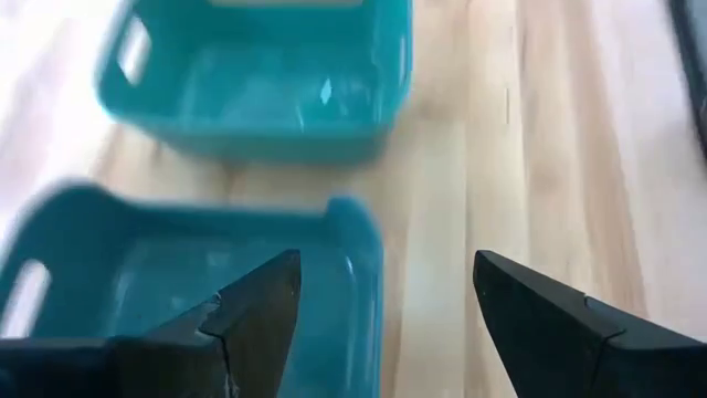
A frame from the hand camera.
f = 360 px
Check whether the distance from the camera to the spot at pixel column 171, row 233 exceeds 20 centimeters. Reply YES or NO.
YES.

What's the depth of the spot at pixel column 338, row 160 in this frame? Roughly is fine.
26 centimeters.

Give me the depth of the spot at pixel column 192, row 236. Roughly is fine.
27 centimeters.

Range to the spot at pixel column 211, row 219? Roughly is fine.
25 centimeters.

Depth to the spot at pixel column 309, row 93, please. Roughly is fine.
31 centimeters.

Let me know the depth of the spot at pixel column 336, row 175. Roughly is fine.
29 centimeters.

